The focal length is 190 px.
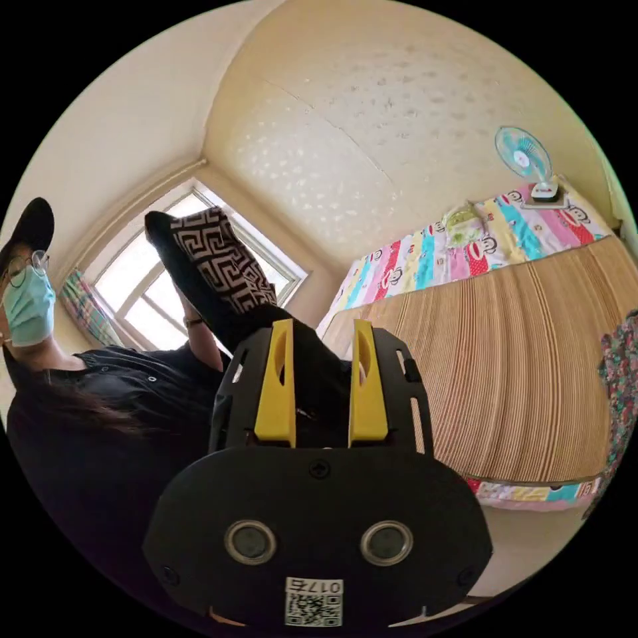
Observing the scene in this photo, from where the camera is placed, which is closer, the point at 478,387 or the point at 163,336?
the point at 478,387

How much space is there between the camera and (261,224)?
1.803 meters

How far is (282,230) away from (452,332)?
1.961m

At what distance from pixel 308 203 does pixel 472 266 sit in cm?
147.4

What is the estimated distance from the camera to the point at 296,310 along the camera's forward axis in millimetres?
1965

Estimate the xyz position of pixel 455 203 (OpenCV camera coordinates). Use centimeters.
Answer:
(91.6, -82.3, 88.7)

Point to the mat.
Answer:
(505, 372)

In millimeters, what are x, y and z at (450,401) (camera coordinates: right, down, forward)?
(391, 228, 448)

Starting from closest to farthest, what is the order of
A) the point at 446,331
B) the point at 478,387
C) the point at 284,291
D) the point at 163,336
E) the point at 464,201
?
the point at 478,387 < the point at 446,331 < the point at 464,201 < the point at 163,336 < the point at 284,291

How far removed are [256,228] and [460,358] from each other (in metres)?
2.057

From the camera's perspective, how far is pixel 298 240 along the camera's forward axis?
79.14 inches

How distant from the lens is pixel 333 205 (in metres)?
1.440

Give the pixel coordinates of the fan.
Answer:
(532, 163)

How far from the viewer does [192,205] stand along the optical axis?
1584 mm

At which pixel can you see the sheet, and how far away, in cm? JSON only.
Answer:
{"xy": [468, 250], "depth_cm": 71.6}

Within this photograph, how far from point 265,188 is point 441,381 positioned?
2121 millimetres

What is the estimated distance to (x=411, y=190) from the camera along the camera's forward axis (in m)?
1.002

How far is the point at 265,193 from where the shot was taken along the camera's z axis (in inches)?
63.57

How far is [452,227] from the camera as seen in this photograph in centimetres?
86.4

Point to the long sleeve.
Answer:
(219,266)

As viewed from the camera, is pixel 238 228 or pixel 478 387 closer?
pixel 478 387

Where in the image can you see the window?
(157, 293)
